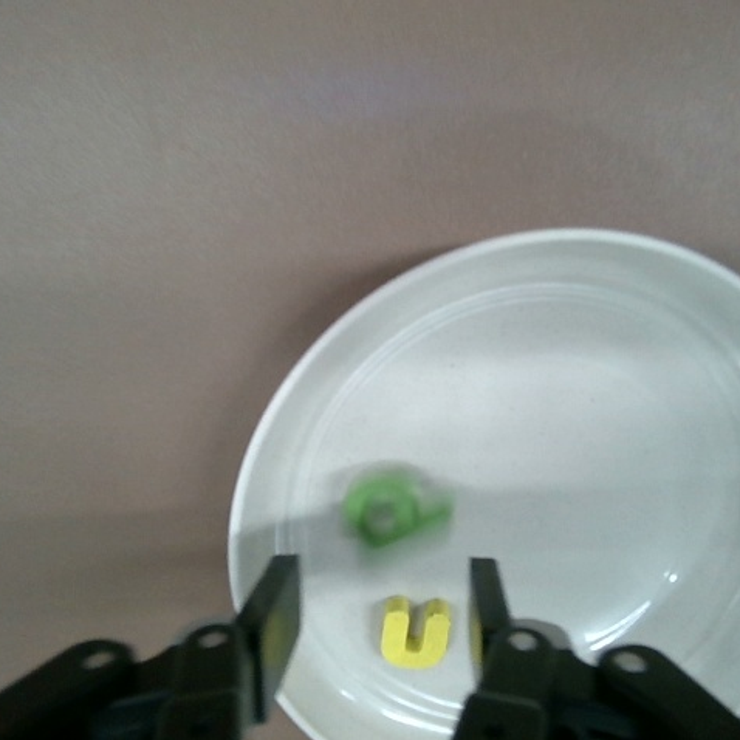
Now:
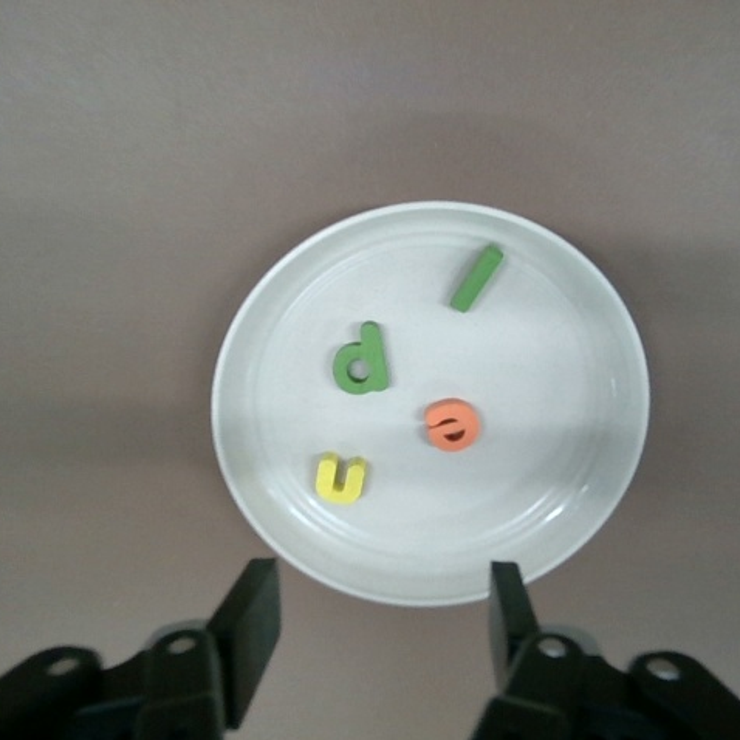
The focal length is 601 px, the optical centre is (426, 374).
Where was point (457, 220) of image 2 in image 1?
[570, 256]
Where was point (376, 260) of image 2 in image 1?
[451, 323]
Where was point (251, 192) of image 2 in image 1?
[265, 242]
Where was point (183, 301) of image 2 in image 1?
[174, 404]
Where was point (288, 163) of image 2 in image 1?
[316, 196]
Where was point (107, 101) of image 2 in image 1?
[47, 128]
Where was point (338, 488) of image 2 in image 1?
[413, 647]
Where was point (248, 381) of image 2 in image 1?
[278, 514]
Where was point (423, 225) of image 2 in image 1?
[520, 267]
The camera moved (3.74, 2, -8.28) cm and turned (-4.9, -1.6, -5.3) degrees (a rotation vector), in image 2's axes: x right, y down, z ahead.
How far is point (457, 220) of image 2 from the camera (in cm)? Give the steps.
Match in image 1: (570, 256)
Lens distortion: small
Corrected for the turn = (570, 256) rotated by (4.9, 1.6, 5.3) degrees = (604, 216)
Disparity in x = 604 - 457 = 147 px
Pixels from centre = 604 - 426 = 178 px
Depth = (focal length * move right - pixels from centre * move ahead) / disparity = (601 * 3.74 - 178 * (-8.28)) / 147 = (2247.74 - (-1473.84)) / 147 = 3721.58 / 147 = 25.3 cm
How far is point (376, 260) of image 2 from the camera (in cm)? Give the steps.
Match in image 1: (451, 323)
Lens distortion: small
Corrected for the turn = (451, 323) rotated by (4.9, 1.6, 5.3) degrees = (475, 274)
Disparity in x = 475 - 376 = 99 px
Pixels from centre = 475 - 426 = 49 px
Depth = (focal length * move right - pixels from centre * move ahead) / disparity = (601 * 3.74 - 49 * (-8.28)) / 99 = (2247.74 - (-405.72)) / 99 = 2653.46 / 99 = 26.8 cm
